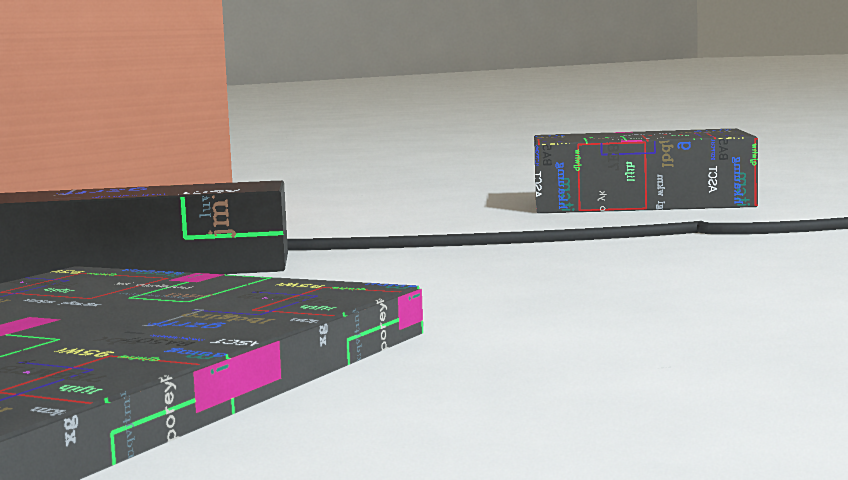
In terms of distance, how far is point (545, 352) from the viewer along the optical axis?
0.418 m

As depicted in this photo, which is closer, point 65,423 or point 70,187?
point 65,423

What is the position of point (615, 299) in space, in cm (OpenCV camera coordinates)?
(7.0, 2.2, 49.9)

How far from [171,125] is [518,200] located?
216 mm

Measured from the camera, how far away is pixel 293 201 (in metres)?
0.864

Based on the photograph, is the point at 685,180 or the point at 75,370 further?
the point at 685,180

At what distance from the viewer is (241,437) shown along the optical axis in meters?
0.339

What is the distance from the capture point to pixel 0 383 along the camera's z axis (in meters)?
0.336

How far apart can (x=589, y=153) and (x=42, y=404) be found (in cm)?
47.7

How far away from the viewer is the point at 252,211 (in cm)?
58.5

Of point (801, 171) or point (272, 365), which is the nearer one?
point (272, 365)

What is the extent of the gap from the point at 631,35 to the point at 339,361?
16.696 ft

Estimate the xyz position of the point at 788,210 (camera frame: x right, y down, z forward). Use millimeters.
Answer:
(194, -16, 728)

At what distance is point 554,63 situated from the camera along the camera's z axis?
5.040 metres

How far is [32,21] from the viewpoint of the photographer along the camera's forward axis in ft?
2.471

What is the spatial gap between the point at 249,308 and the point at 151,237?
17.5 cm

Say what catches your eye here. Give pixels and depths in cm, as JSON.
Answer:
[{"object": "box", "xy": [646, 170], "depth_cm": 74.7}]

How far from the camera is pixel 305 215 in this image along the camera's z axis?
2.586 feet
